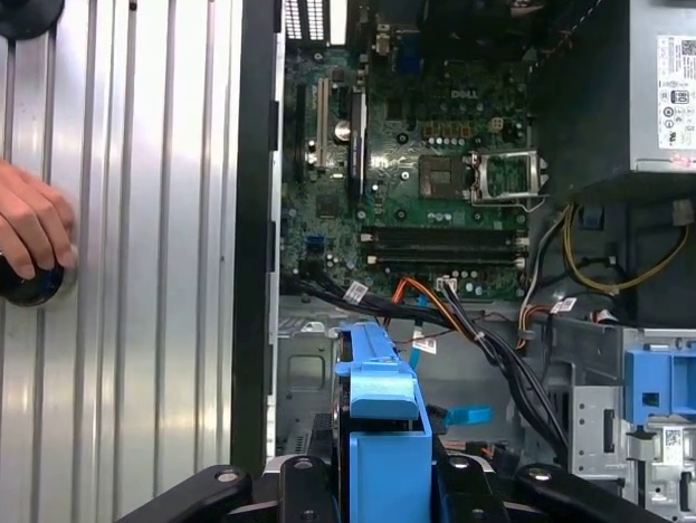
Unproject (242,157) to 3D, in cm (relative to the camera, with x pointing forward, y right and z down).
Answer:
(27.0, -6.4, -6.4)

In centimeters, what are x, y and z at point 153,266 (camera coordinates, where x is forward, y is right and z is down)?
(44.0, -19.4, 0.5)

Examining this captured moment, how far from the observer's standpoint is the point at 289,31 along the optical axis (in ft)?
1.33

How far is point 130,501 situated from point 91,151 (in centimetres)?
35.1

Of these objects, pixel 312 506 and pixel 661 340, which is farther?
pixel 661 340

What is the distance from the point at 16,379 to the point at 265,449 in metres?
0.32

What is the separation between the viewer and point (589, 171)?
0.34 m

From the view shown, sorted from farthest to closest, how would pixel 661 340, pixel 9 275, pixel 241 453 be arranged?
pixel 9 275, pixel 661 340, pixel 241 453

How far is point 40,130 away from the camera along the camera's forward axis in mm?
442

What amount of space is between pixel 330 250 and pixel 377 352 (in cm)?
27.3

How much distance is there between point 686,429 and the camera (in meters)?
0.29

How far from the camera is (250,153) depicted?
271mm

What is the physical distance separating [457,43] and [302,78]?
15.1cm

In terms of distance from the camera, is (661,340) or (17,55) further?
(17,55)

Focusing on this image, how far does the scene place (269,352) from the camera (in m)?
0.27

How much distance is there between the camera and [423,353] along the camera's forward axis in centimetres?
43.2

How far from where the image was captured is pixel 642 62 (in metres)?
0.30

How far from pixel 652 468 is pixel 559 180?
23.2cm

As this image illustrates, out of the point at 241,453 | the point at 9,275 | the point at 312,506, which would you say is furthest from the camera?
the point at 9,275

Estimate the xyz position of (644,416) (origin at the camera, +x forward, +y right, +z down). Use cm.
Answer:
(27.9, 18.8, 9.8)

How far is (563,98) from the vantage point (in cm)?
38.7

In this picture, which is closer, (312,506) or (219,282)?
(312,506)

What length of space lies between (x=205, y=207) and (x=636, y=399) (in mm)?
392
